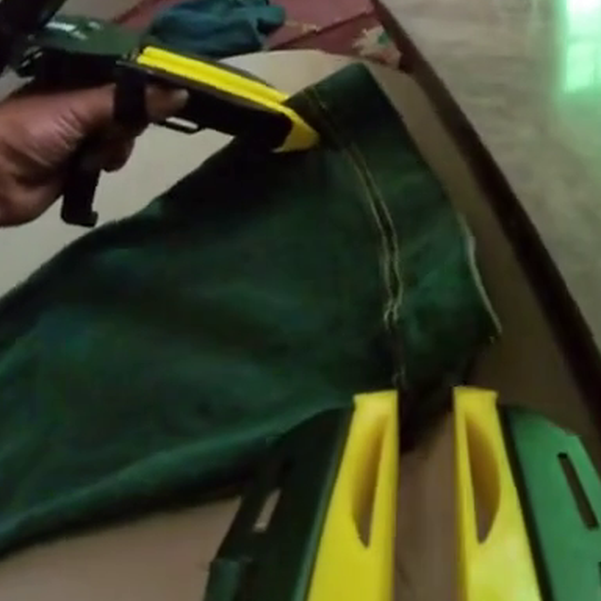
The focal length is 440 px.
Q1. For this image, is the surface at column 316, row 7 less than 10 inches away from the camera? Return JSON.
A1. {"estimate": false}

Q2. The surface at column 296, row 559 or the surface at column 66, row 496, farther from camera? Return JSON.
A2. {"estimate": "surface at column 66, row 496"}

Q3. Please tell me the depth of the surface at column 115, row 316 as seen from the camera. Measure in inches. Return JSON.
A3. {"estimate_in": 12.4}

Q4. Measure the straight-line distance from the surface at column 238, row 271 to the surface at column 282, row 412. Measure in inches. Return JSON.
A4. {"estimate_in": 4.1}

Q5. Looking at this photo, what's the depth of the surface at column 282, row 412? Measure in inches. Return JSON.
A5. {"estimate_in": 8.5}

Q6. How far does the surface at column 238, row 271 lie from the point of view of this shot? Measure in inches. Return JSON.
A6. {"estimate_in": 11.1}

Q7. please estimate depth for the surface at column 94, row 562
Measure in inches. Return JSON.
A7. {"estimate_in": 9.0}

Q8. How much is the distance from the surface at column 296, row 559 to the surface at column 94, row 562? Measure in inches. Return JSON.
A8. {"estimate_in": 9.1}

